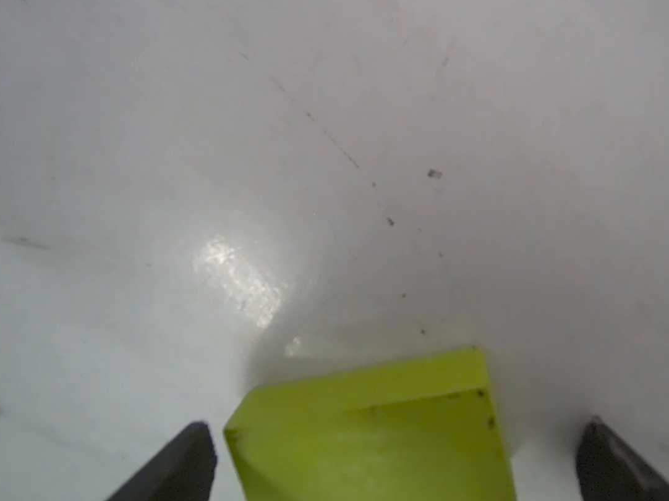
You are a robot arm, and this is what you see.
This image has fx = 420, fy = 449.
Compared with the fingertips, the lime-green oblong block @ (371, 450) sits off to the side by 4 mm left.
